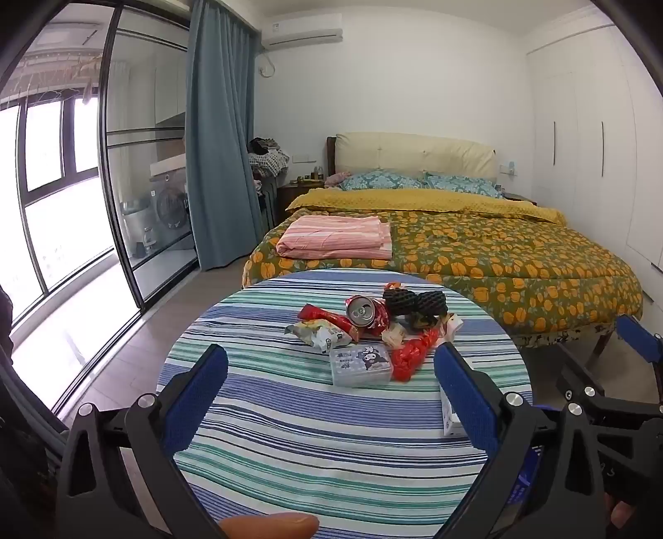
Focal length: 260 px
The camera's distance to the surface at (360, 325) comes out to 0.44 m.
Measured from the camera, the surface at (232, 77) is 1.51 m away.
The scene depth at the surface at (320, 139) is 2.34 m.
